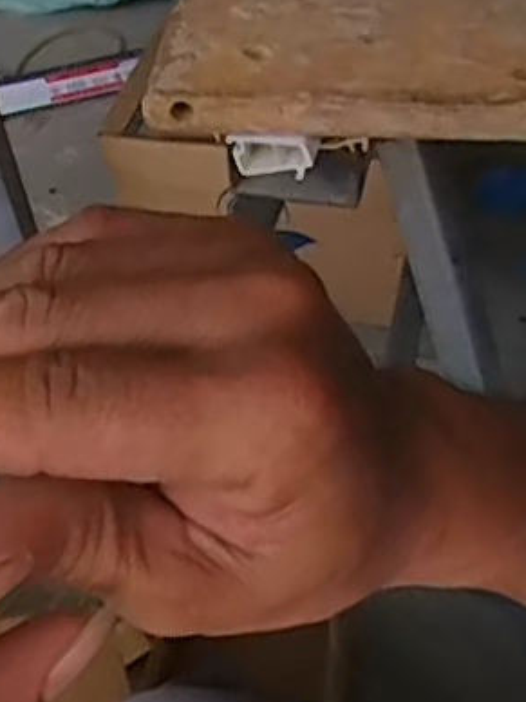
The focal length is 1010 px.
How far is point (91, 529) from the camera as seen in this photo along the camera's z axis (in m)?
0.19

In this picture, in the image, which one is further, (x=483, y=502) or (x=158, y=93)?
(x=158, y=93)

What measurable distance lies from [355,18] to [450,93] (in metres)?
0.07

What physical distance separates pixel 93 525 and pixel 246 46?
26.8 cm

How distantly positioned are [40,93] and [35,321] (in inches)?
52.15

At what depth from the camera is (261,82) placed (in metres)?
0.38

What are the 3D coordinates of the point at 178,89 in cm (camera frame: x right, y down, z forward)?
(-3.3, -10.1, 38.5)

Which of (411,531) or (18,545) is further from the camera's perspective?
(411,531)

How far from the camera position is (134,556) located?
0.20 metres

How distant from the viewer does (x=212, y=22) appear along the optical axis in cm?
41.5

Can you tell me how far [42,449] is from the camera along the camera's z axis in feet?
0.58

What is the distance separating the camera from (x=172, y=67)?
0.40 meters

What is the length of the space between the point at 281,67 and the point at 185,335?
229 mm

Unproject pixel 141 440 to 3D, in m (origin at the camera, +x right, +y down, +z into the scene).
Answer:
(-0.022, 0.016, 0.182)

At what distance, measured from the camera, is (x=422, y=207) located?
56.4cm

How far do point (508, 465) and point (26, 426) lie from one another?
0.16 meters

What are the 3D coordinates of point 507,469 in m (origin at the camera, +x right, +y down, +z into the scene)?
(0.068, 0.033, 0.283)

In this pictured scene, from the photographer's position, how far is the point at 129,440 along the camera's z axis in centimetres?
18.1

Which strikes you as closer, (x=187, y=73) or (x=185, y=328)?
(x=185, y=328)

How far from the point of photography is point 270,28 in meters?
0.41

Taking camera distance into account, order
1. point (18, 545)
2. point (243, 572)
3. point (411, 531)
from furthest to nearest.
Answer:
point (411, 531) > point (243, 572) > point (18, 545)

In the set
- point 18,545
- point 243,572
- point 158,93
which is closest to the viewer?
point 18,545
